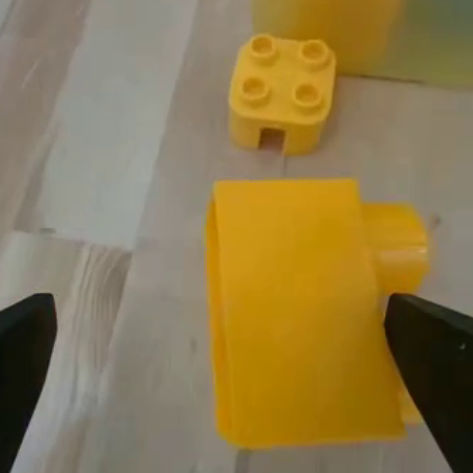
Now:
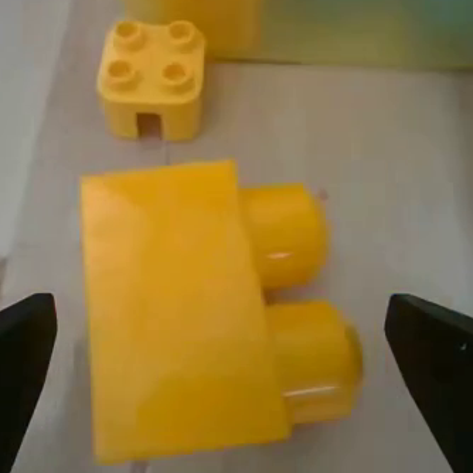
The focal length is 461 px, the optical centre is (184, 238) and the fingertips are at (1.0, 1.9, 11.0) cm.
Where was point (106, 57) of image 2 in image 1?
[239, 71]
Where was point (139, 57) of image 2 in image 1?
[272, 73]
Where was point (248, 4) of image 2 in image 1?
[385, 26]
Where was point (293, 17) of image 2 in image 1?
[429, 40]
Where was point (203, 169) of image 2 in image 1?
[327, 185]
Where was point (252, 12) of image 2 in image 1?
[387, 32]
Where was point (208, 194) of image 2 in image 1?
[330, 209]
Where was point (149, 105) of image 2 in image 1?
[277, 122]
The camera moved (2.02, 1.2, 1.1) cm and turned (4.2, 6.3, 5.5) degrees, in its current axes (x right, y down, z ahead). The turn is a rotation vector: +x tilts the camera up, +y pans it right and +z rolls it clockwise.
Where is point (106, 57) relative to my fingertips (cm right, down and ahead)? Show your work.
In image 1: (239, 71)
Lens distortion: small
Corrected for the turn = (239, 71) rotated by (-4.2, -6.3, -5.5) degrees = (173, 107)
Disparity in x = 173 - 106 = 67 px
Pixels from centre = 173 - 184 = -11 px
Depth = (focal length * move right - pixels from centre * move ahead) / disparity = (461 * 2.02 - (-11) * 1.1) / 67 = (931.22 - (-12.1)) / 67 = 943.32 / 67 = 14.1 cm
Right of the camera = (x - centre x) * depth / focal length = (106 - 184) * 14.1 / 461 = -2.4 cm
Down from the camera = (y - centre y) * depth / focal length = (57 - 238) * 14.1 / 461 = -5.5 cm
From the fingertips = (right, down, depth) - fingertips = (-2.4, -5.5, 14.1) - (1.0, 1.9, 11.0) = (-3.4, -7.4, 3.1) cm
If I closed now, would that point be between the fingertips? no
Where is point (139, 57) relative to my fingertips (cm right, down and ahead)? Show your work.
In image 1: (272, 73)
Lens distortion: small
Corrected for the turn = (272, 73) rotated by (-4.2, -6.3, -5.5) degrees = (205, 107)
Disparity in x = 205 - 139 = 66 px
Pixels from centre = 205 - 184 = 21 px
Depth = (focal length * move right - pixels from centre * move ahead) / disparity = (461 * 2.02 - 21 * 1.1) / 66 = (931.22 - 23.1) / 66 = 908.12 / 66 = 13.8 cm
Right of the camera = (x - centre x) * depth / focal length = (139 - 184) * 13.8 / 461 = -1.3 cm
Down from the camera = (y - centre y) * depth / focal length = (57 - 238) * 13.8 / 461 = -5.4 cm
From the fingertips = (right, down, depth) - fingertips = (-1.3, -5.4, 13.8) - (1.0, 1.9, 11.0) = (-2.3, -7.3, 2.8) cm
If I closed now, would that point be between the fingertips? no
